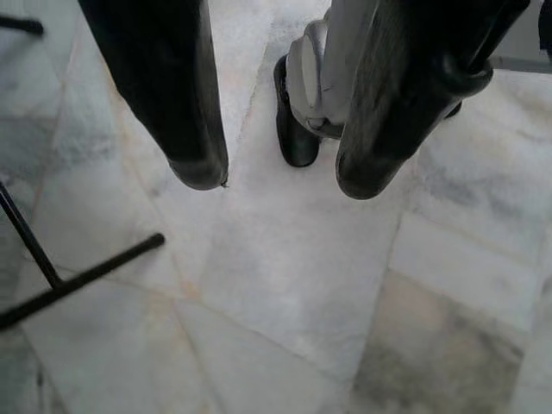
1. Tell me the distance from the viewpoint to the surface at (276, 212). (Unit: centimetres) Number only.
61.3
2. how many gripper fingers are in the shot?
two
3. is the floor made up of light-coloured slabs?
yes, mostly light ones
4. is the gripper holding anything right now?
No, there's nothing between the fingers.
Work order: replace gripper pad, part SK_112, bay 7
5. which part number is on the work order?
SK_112
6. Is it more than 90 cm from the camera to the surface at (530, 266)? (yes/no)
no
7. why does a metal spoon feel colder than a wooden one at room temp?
Metal conducts heat away from your hand faster than wood does.
